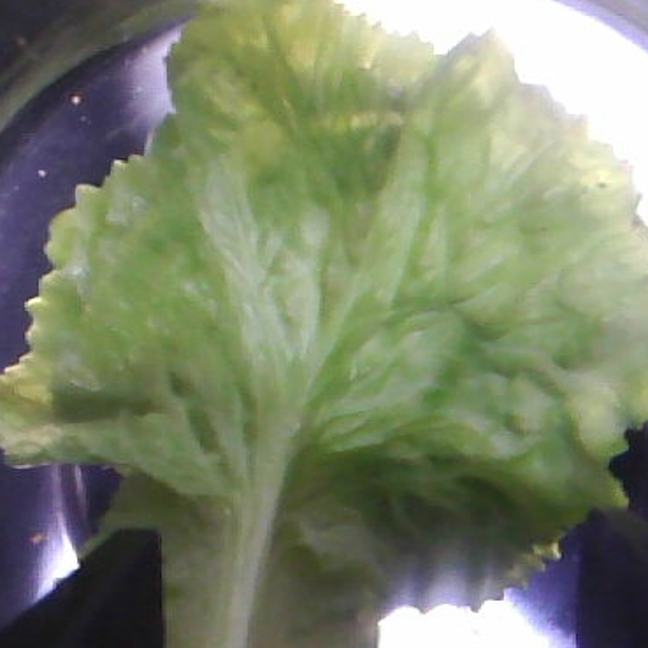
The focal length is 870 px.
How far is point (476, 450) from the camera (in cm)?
15.2
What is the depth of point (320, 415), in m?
0.150
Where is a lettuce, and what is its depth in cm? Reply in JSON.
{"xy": [360, 325], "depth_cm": 13.9}
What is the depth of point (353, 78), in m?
0.128
